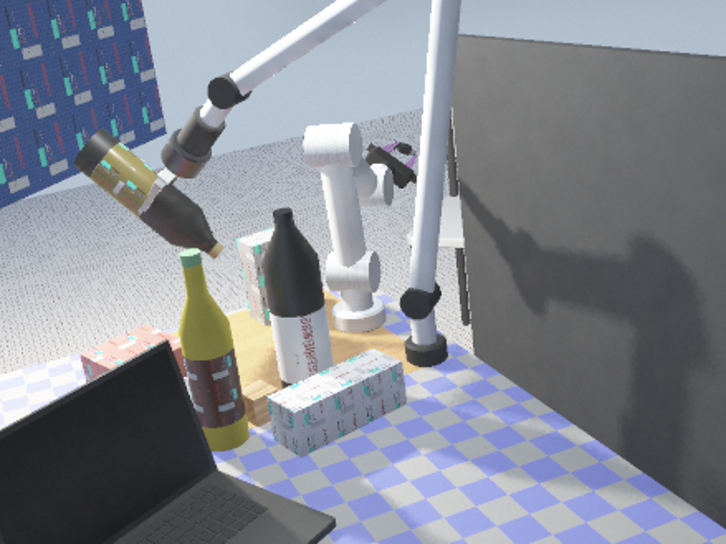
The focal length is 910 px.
From where the picture was taken, the block at pixel 257,402 is about 4.5ft away.
From where the picture was taken, the laptop at pixel 129,516 is about 3.8ft away.
From where the picture was taken, point 85,171 is about 5.2ft away.
From where the picture was taken, the bottle at pixel 136,189 is about 5.2ft away.
From where the picture was taken, the box at pixel 336,402 is about 4.3ft away.
From where the picture was taken, point 387,531 is about 3.7ft away.
